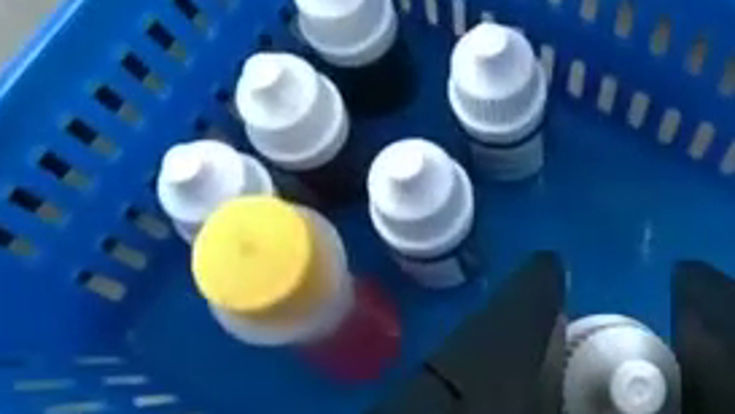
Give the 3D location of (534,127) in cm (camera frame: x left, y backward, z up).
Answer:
(-3.0, -15.5, 1.4)

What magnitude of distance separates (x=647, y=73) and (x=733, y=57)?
0.058 ft

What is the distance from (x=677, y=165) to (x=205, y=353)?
0.101m

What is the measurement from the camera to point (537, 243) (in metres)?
0.176

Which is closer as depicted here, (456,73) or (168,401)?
(456,73)

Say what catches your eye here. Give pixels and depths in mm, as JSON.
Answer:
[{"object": "small white-capped bottle", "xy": [609, 388], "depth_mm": 97}, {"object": "blue bin", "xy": [47, 229], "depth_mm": 159}]

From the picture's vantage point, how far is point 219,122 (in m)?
0.179

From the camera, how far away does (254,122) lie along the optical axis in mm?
152

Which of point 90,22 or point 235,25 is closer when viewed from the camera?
point 90,22

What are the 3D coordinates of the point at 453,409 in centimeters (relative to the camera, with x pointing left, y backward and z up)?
(-0.7, -6.8, -1.5)

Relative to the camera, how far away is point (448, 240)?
15.0cm

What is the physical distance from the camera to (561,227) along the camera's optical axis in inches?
6.91

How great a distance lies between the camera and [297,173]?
16.4cm

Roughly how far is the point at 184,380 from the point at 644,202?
0.318 ft

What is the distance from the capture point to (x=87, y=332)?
174 millimetres

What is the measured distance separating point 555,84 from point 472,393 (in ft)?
0.388

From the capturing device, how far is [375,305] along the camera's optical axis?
15.7 centimetres
